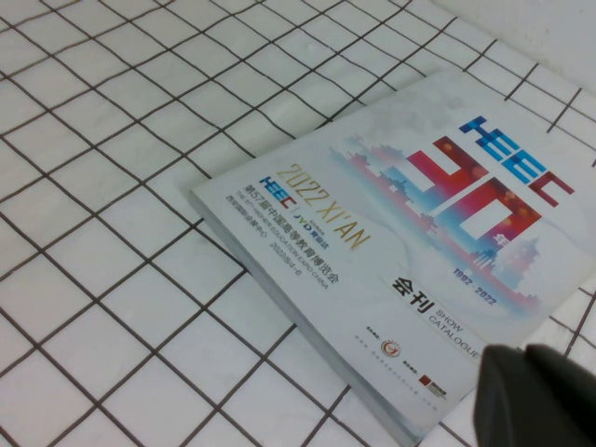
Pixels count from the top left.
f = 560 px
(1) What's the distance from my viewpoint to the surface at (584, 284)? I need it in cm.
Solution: 41.0 cm, roughly.
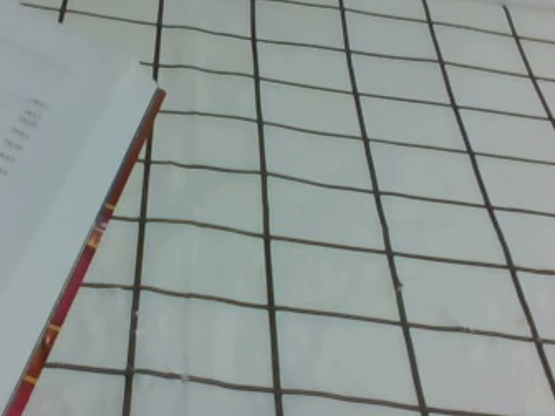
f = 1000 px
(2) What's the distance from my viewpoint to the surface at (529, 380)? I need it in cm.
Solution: 35.2 cm, roughly.
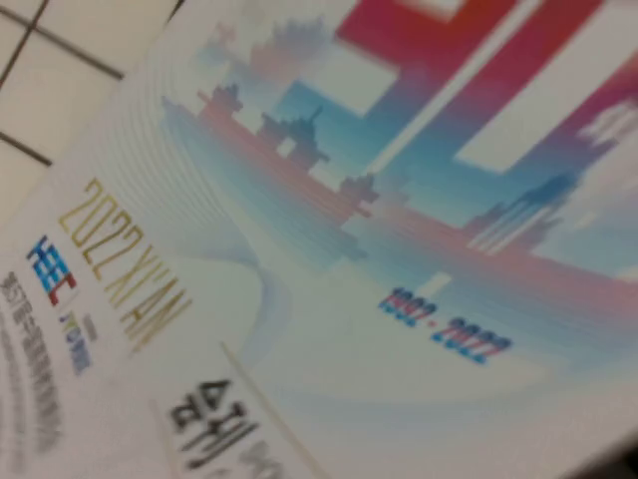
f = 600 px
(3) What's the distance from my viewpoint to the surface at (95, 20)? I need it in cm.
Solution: 24.3 cm, roughly.
